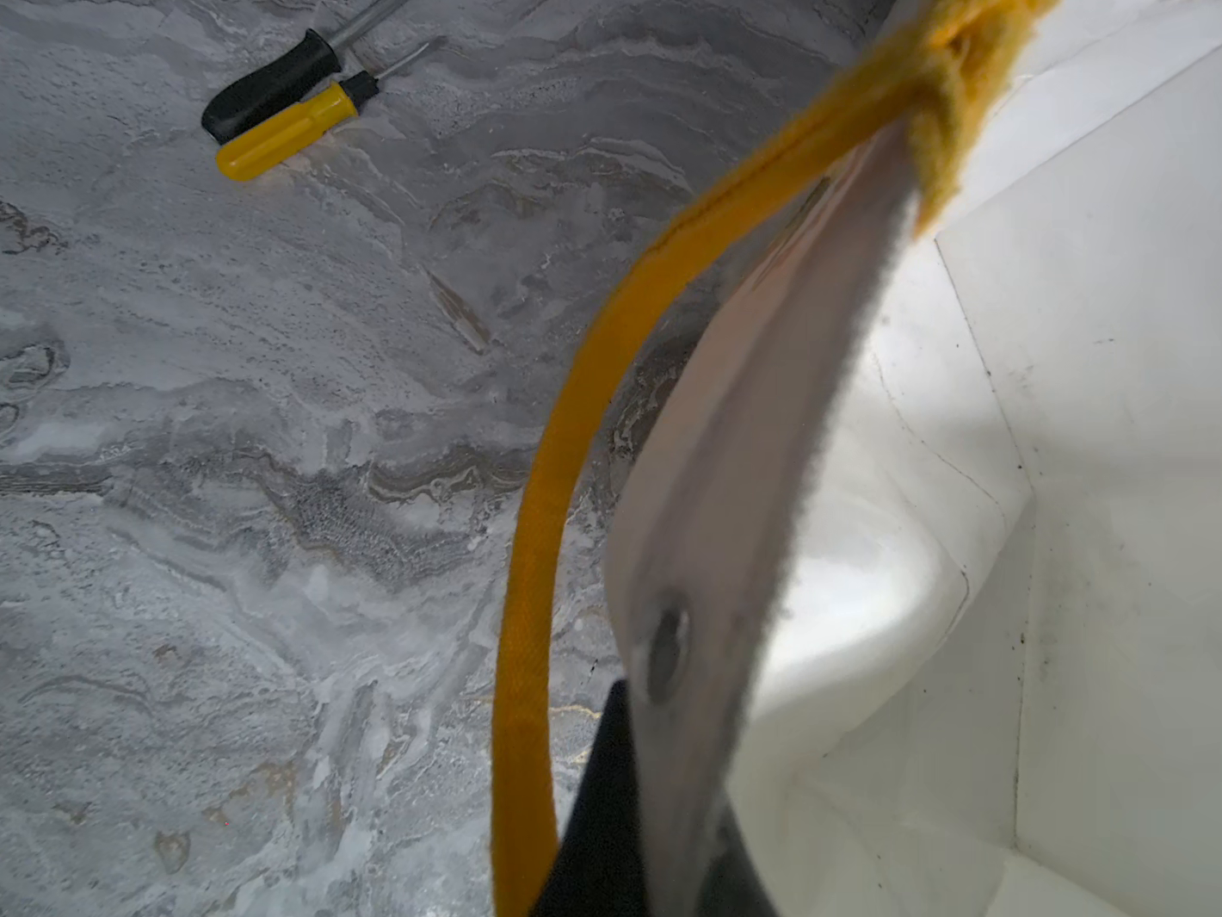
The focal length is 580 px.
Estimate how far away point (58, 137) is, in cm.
30.0
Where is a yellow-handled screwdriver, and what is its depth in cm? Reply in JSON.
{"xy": [287, 131], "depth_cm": 30.4}
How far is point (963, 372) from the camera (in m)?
0.293
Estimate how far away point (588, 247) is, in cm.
32.8
